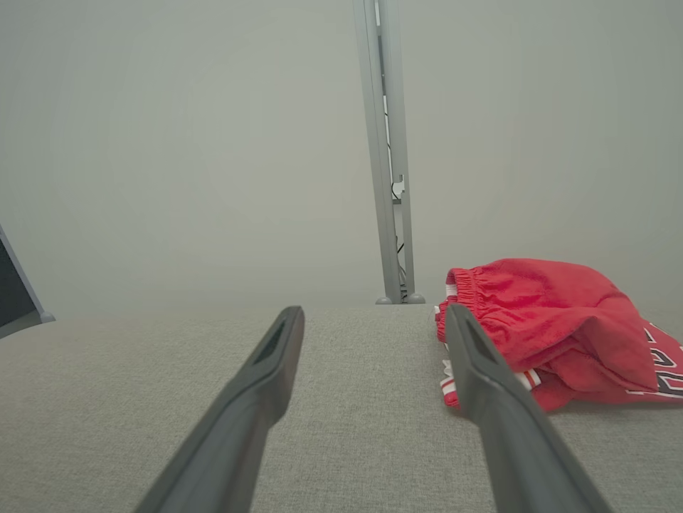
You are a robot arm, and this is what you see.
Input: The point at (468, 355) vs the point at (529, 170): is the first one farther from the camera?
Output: No
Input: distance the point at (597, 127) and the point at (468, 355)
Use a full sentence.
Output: The actual distance between the point at (597, 127) and the point at (468, 355) is close to 70.6 cm.
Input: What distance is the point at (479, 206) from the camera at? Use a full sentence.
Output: From where the picture was taken, the point at (479, 206) is about 68.5 cm away.
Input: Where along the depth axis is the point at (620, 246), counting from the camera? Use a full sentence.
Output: From where the picture was taken, the point at (620, 246) is about 64.2 cm away.
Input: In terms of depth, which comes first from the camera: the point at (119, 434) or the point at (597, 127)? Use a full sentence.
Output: The nearer to the camera, of the point at (119, 434) and the point at (597, 127), is the point at (119, 434).
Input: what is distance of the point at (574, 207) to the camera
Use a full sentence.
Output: The camera sees the point at (574, 207) at a depth of 64.2 cm.
